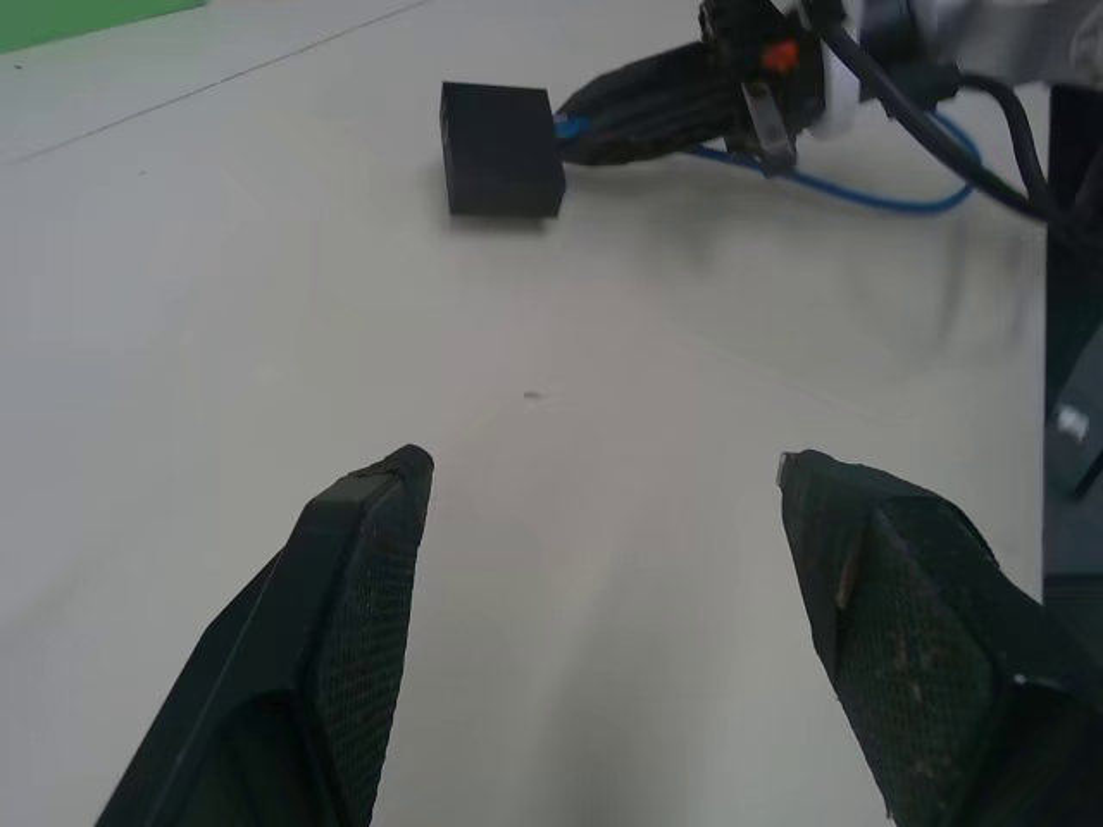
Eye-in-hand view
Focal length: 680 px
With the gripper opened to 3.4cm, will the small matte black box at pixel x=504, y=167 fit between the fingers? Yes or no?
No
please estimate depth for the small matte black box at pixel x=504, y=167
25.6cm
